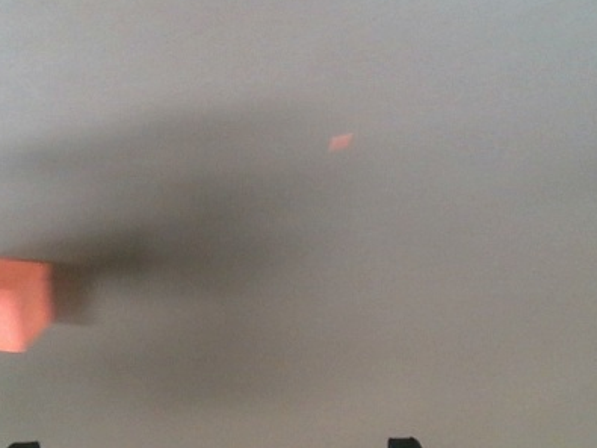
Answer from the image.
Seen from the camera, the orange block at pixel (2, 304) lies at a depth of 19 in.
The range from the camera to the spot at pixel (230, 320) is 22 in.
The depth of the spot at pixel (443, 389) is 22 in.
